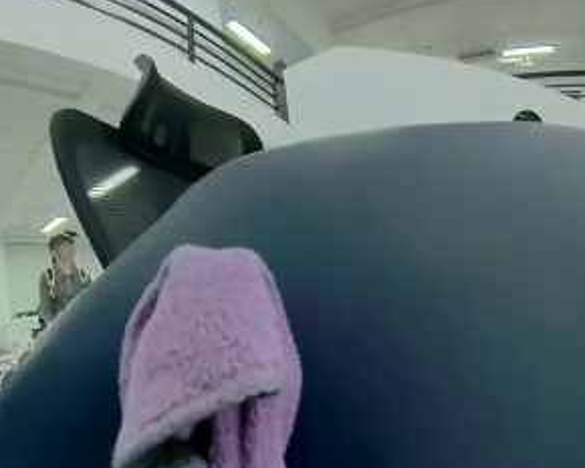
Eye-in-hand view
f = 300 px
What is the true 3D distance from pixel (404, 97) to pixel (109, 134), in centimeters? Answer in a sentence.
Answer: Between pixel (404, 97) and pixel (109, 134), the distance is 317.6cm.
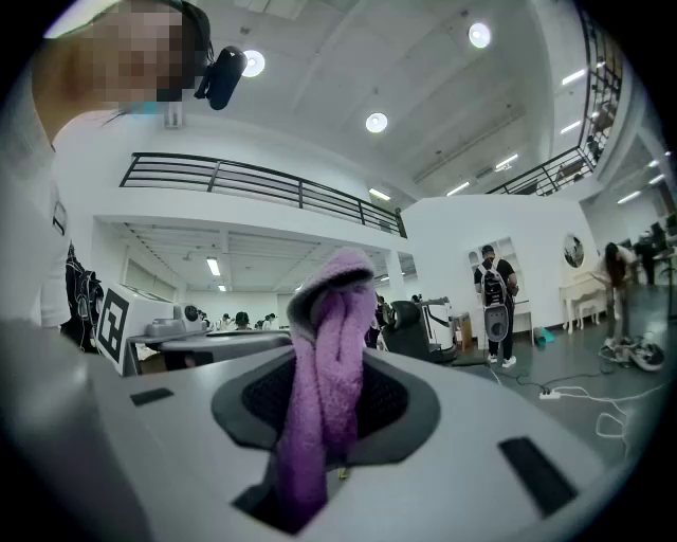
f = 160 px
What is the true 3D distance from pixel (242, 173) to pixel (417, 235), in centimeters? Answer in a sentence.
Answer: Between pixel (242, 173) and pixel (417, 235), the distance is 369.7cm.
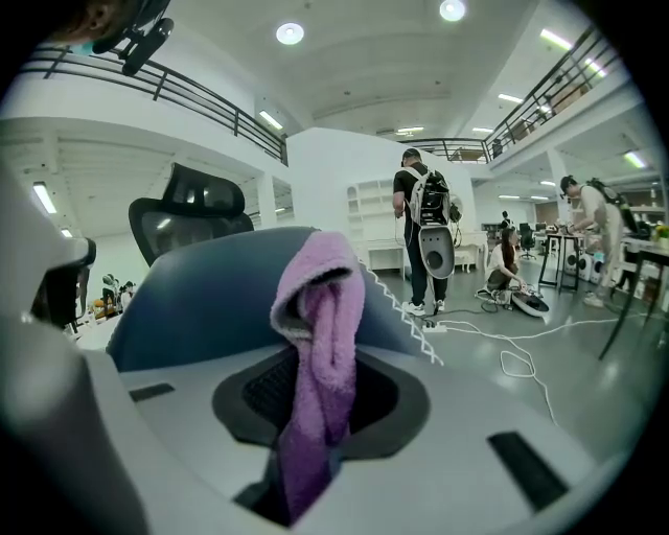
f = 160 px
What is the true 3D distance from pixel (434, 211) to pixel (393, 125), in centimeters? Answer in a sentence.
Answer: Between pixel (434, 211) and pixel (393, 125), the distance is 627.1cm.
